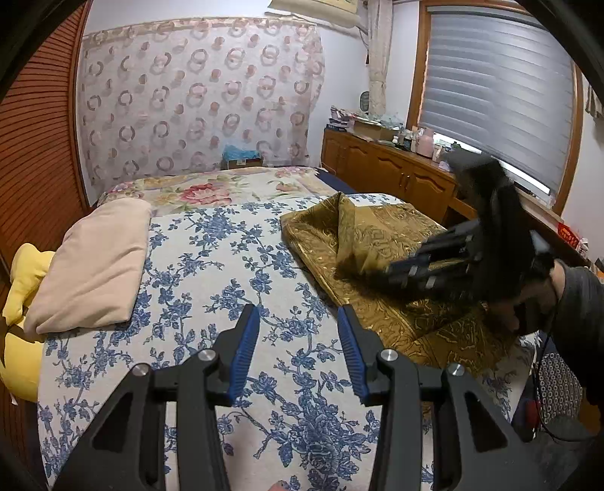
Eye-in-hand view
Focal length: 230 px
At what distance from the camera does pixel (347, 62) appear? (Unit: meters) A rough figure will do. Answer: About 1.78 m.
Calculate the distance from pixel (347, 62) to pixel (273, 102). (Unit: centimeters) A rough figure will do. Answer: About 93 cm.
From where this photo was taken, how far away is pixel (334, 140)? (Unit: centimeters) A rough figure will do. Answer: About 209 cm.
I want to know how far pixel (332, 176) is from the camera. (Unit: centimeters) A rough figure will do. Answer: About 149 cm.
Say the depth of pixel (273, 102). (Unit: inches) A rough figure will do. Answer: About 71 in.
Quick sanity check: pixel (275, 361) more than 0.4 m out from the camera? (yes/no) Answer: No.
